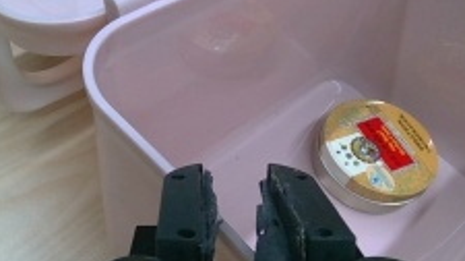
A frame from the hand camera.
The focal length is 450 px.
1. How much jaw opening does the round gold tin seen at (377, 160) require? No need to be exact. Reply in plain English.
About 7 cm, judging by the image.
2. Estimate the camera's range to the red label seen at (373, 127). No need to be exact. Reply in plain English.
Close to 27 cm.
